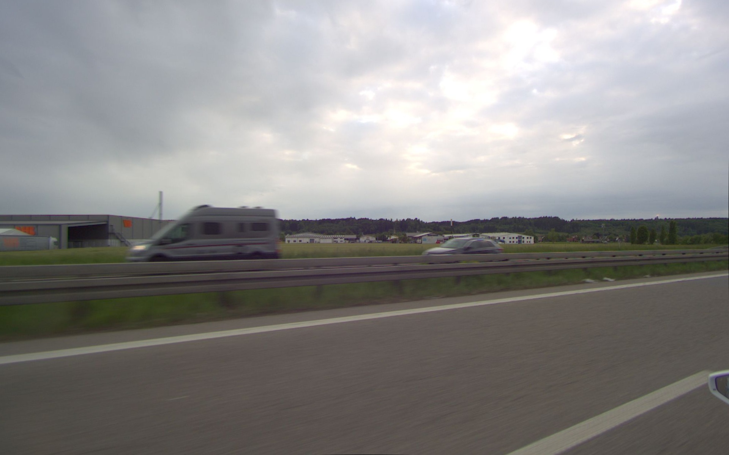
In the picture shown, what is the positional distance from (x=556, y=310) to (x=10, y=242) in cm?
9693

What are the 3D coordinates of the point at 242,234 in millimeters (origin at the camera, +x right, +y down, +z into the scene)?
(-5784, 174, 17273)

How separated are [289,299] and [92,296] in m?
3.13

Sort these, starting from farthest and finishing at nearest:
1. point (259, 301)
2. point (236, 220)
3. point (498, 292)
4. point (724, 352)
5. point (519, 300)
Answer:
1. point (236, 220)
2. point (498, 292)
3. point (519, 300)
4. point (259, 301)
5. point (724, 352)

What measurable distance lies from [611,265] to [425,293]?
919 centimetres

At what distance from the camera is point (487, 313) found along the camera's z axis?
6849 mm

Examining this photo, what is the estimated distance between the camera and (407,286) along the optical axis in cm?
895

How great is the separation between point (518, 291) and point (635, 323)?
3447 millimetres

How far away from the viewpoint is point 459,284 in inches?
373

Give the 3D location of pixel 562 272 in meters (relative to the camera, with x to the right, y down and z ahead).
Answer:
(6.30, 1.29, 12.08)

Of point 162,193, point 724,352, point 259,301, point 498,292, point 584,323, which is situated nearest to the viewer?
point 724,352

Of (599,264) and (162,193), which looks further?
(162,193)

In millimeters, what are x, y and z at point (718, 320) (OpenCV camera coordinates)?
(6117, 1520, 6511)

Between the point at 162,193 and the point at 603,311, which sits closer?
the point at 603,311

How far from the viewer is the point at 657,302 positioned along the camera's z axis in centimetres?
822

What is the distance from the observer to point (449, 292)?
28.9ft

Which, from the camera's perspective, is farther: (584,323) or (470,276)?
(470,276)

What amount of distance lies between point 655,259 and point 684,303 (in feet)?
27.5

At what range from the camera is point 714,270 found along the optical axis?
628 inches

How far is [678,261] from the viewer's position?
16845 millimetres

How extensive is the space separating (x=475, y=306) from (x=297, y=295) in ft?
11.9

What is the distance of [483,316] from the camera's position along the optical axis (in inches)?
263

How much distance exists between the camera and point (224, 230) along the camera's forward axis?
15889 mm
